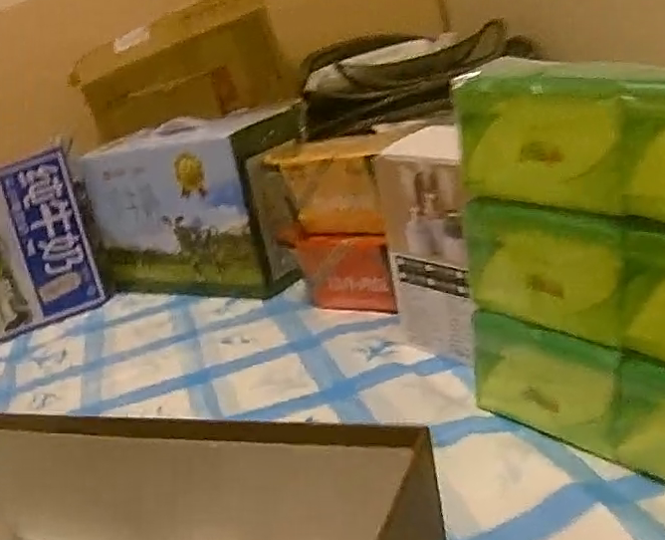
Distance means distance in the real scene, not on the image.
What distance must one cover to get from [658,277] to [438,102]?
0.975 metres

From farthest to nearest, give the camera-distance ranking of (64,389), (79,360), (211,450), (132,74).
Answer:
(132,74) → (79,360) → (64,389) → (211,450)

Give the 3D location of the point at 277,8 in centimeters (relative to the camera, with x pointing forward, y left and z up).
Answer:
(168.9, 12.6, 62.3)

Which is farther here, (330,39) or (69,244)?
(330,39)

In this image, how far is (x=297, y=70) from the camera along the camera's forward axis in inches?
66.92

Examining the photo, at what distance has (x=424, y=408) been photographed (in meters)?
0.567

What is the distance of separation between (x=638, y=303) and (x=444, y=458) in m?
0.175

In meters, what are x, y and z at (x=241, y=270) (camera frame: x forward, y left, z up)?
(0.866, 0.105, 0.000)

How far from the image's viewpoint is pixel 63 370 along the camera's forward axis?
79.8 cm

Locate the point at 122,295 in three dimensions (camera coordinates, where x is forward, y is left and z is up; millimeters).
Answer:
(995, 286, -30)

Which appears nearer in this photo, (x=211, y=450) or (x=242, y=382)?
(x=211, y=450)

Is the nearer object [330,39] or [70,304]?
[70,304]

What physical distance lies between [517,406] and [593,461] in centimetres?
7.7

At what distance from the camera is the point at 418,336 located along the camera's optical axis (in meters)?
0.664

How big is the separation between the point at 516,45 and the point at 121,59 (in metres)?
0.789

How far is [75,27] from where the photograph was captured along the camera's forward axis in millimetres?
1568

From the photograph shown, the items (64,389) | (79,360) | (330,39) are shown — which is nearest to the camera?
(64,389)

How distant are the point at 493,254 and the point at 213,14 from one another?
46.44 inches

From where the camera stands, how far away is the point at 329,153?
0.731 m

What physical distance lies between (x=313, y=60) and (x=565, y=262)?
1.317m

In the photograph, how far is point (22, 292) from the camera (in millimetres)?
933

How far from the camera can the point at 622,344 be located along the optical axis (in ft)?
1.419

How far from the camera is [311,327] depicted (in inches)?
30.05
